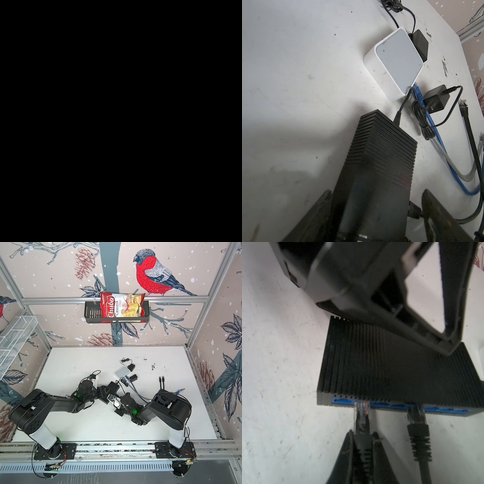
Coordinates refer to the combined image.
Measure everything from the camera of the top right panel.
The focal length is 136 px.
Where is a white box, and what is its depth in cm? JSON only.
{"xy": [393, 62], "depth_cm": 17.1}
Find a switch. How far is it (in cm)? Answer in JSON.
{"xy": [383, 146], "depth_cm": 12.0}
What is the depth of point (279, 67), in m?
0.105
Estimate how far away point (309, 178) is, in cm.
10.2
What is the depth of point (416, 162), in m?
0.189
